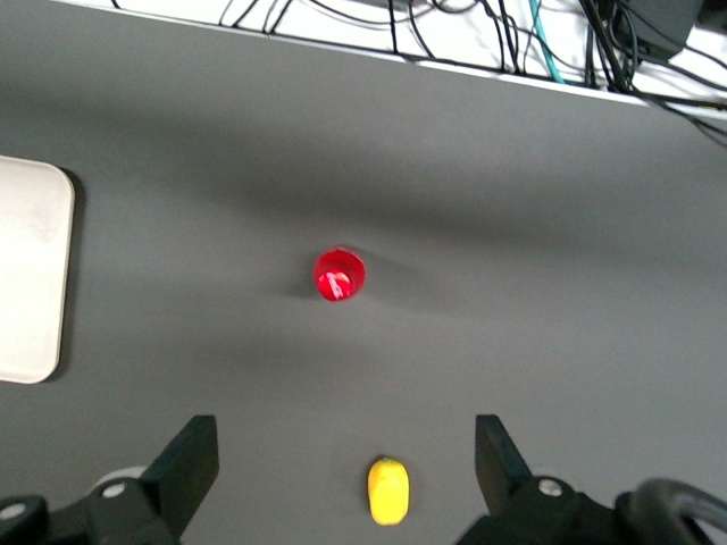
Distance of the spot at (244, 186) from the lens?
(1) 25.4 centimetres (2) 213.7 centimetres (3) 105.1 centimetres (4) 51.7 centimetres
4
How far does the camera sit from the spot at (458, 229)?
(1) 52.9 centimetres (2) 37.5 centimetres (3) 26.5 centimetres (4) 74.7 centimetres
1
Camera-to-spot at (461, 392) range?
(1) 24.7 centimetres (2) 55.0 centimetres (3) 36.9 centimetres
2
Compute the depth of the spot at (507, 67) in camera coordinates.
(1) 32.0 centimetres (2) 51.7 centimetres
2
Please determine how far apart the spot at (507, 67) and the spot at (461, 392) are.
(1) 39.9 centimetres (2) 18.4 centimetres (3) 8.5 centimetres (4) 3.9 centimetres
1
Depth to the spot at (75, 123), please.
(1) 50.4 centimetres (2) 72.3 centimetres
1
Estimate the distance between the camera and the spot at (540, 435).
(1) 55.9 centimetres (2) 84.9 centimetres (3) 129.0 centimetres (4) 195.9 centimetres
1
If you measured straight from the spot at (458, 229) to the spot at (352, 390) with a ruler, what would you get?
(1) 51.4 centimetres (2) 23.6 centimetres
2
